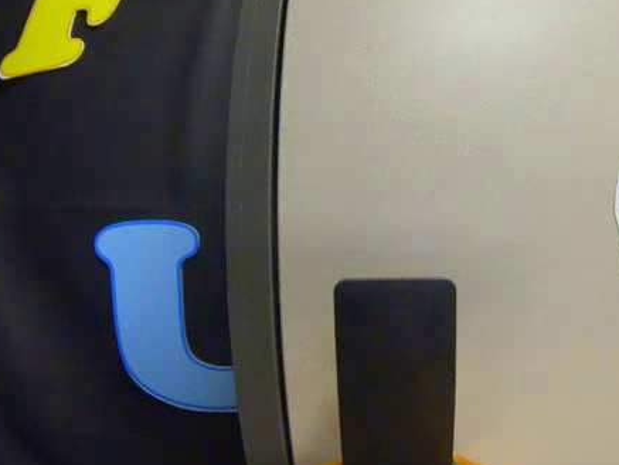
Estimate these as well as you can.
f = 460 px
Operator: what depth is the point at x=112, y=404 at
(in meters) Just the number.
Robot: 0.609
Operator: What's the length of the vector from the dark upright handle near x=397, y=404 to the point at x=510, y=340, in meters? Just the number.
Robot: 0.060
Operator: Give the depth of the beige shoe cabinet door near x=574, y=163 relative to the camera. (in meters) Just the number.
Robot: 0.143
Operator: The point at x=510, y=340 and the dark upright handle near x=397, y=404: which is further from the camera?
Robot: point at x=510, y=340
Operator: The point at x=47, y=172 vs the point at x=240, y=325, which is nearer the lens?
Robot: point at x=240, y=325
